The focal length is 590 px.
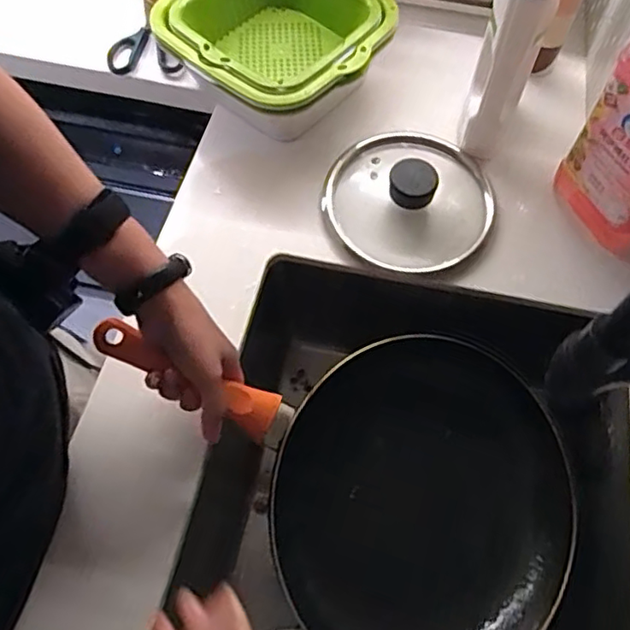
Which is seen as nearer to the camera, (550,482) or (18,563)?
(18,563)

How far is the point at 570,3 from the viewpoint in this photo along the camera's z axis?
0.599 metres

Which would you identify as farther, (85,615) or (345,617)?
(345,617)

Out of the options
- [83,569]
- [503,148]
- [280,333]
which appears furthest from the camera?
[280,333]

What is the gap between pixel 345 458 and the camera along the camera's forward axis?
628 millimetres

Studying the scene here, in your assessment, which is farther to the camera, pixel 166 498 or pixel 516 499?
pixel 516 499

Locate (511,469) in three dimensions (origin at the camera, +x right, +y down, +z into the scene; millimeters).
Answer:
(204, 151, 607)

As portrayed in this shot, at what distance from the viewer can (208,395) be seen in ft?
1.585

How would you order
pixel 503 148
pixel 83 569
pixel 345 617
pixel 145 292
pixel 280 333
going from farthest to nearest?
pixel 280 333 > pixel 503 148 > pixel 345 617 > pixel 83 569 > pixel 145 292

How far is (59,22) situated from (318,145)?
0.519 metres

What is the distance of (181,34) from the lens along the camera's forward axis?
0.626 metres

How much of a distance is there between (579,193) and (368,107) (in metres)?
0.286

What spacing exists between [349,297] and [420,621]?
375 millimetres

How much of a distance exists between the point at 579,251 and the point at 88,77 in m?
0.644

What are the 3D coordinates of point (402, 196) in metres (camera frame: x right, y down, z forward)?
(0.094, -0.128, 0.597)

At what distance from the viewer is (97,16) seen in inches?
34.85

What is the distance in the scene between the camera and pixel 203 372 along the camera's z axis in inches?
18.84

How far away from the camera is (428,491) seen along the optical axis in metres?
0.615

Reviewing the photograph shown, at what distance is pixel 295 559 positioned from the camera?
593 millimetres

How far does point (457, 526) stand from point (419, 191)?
0.334m

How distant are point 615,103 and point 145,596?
0.567m

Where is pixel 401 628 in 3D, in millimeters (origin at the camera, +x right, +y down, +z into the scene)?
(83, 272, 566)

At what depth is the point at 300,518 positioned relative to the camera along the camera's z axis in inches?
23.90
